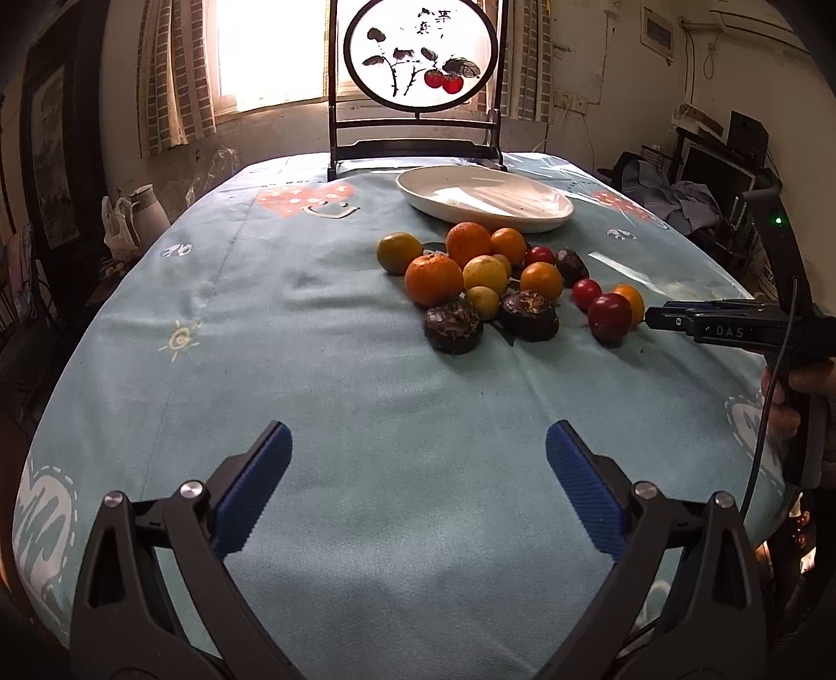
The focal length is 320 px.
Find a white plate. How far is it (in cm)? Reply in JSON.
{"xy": [495, 199], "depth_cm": 45.2}
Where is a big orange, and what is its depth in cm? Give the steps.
Position in the image: (506, 241)
Endpoints: (492, 233), (525, 254)
Size in the image = sqrt((525 - 492)^2 + (254 - 233)^2) = 39 px
True size: about 3.7 cm
Distance = focal length * true size / size in the image = 320 * 3.7 / 39 = 30.4 cm
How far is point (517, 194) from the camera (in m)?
0.484
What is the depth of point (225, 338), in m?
0.217
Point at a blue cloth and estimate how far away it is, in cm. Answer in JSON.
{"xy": [419, 541], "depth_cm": 12.2}
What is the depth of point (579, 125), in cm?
110.5
